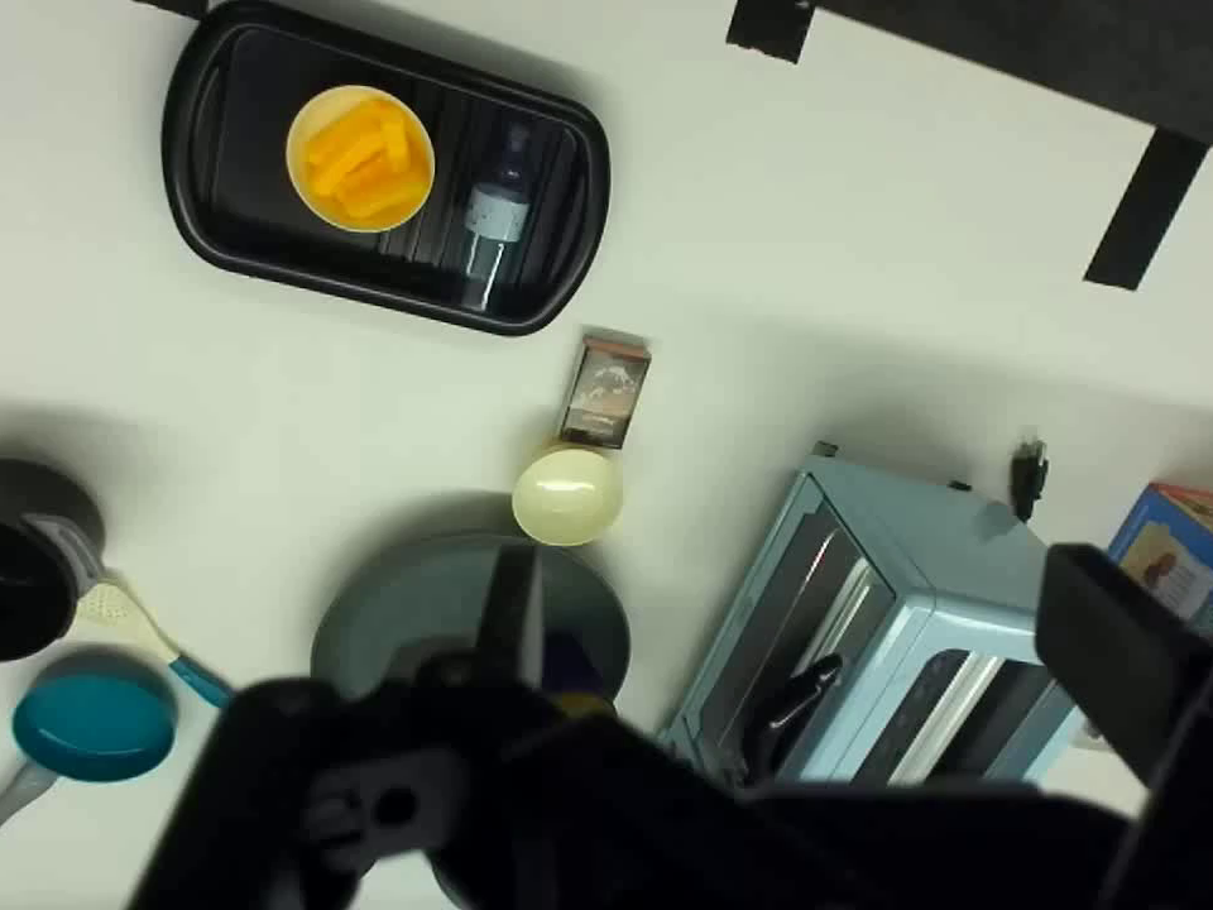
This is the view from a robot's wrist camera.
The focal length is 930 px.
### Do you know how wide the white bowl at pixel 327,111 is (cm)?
8.5

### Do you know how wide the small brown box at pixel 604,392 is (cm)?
4.8

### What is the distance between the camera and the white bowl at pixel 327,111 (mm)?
531

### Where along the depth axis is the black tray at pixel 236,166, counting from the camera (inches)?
21.7

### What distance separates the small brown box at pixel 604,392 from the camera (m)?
0.657

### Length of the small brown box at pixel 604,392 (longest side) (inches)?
3.4

